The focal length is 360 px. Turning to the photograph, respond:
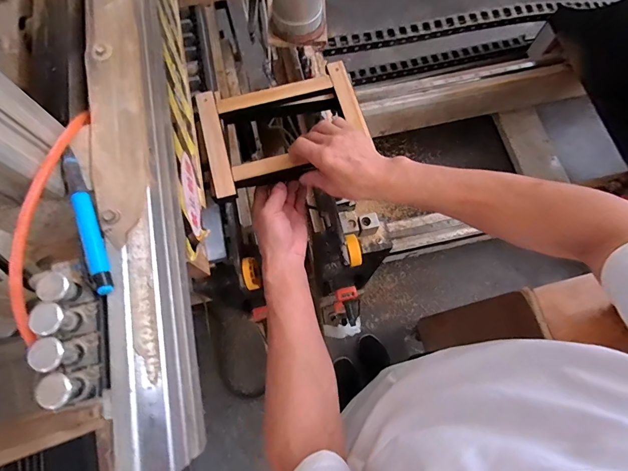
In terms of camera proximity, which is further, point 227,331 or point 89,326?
point 227,331

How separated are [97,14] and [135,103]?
0.348ft

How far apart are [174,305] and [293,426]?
18.5cm

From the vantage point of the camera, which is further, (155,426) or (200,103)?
(200,103)

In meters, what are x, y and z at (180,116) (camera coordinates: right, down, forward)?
(-0.165, -0.147, 0.441)

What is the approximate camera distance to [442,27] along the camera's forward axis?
150.3 centimetres

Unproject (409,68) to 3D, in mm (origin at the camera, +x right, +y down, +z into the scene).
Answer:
(473, -821, 1754)

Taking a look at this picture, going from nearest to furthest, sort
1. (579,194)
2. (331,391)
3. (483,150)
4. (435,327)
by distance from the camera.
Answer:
(579,194)
(331,391)
(435,327)
(483,150)

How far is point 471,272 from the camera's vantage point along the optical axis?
155.1cm

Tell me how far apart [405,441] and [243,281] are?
12.23 inches

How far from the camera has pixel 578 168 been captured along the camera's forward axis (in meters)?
1.721

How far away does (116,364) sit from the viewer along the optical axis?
0.778 feet

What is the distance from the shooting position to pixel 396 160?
0.443m

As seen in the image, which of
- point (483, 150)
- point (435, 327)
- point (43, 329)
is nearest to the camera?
point (43, 329)

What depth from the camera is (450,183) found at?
41.0 cm

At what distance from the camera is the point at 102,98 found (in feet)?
0.982

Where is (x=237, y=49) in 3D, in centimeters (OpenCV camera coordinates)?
(-28.1, -67.9, 130.2)

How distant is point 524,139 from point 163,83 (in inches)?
70.06

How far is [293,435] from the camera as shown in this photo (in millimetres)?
362

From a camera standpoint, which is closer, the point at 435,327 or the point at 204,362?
the point at 435,327

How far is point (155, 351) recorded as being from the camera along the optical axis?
0.248 meters

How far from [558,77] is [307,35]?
152.8cm

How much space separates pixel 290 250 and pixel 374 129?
4.263 feet
